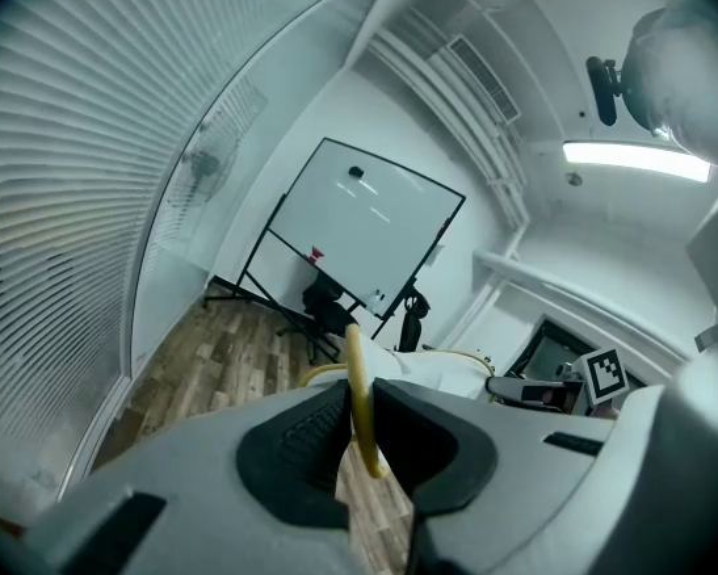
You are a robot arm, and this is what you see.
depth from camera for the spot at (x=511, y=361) 7.6 feet
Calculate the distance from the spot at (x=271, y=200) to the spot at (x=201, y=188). 3.6 feet
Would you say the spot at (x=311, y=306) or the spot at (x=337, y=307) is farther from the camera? the spot at (x=337, y=307)
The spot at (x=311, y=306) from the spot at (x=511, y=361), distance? 9.1 feet
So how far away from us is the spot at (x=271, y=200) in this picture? 5.5 feet
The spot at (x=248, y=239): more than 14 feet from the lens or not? no
